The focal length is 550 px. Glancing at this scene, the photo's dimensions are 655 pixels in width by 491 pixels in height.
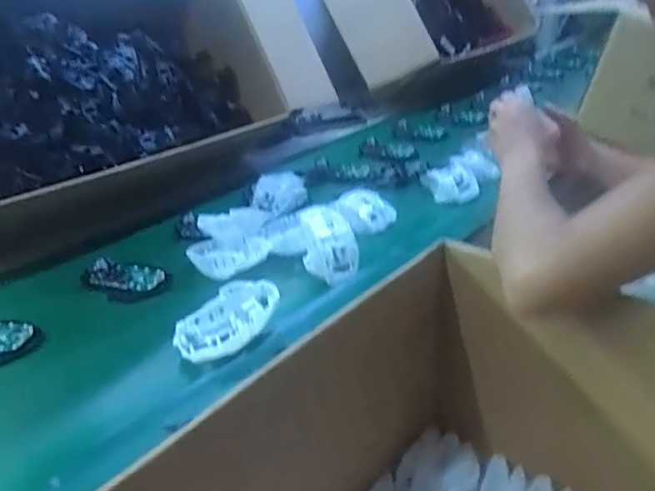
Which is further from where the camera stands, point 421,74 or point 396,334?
point 421,74

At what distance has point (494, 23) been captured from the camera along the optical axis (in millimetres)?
1476

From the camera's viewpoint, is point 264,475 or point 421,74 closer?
point 264,475

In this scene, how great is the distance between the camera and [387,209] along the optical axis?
2.548ft

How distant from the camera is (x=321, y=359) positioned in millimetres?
556

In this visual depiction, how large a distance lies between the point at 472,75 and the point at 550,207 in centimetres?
103.3

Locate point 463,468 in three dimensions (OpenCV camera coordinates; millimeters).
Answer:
(166, 273, 669)

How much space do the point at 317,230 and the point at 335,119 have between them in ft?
2.307

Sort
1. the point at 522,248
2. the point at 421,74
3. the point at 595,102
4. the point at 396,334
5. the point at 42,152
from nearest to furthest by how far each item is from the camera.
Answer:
1. the point at 522,248
2. the point at 396,334
3. the point at 42,152
4. the point at 595,102
5. the point at 421,74

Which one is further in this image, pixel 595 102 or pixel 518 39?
pixel 518 39

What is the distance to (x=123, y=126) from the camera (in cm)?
83.7

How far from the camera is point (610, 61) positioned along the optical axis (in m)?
0.852

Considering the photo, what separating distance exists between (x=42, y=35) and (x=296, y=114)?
0.519 metres

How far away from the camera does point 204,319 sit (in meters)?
0.577

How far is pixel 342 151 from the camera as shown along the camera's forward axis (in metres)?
1.196

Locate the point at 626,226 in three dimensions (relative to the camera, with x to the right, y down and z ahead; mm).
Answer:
(262, -16, 482)

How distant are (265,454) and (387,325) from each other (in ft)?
0.618

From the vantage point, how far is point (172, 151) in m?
0.832

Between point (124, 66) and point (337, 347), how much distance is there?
0.614 meters

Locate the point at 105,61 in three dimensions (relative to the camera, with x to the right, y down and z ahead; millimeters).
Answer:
(-352, -292, 869)

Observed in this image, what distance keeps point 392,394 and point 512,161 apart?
32.3cm

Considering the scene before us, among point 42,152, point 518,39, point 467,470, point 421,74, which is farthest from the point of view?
point 518,39

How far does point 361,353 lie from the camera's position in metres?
0.567
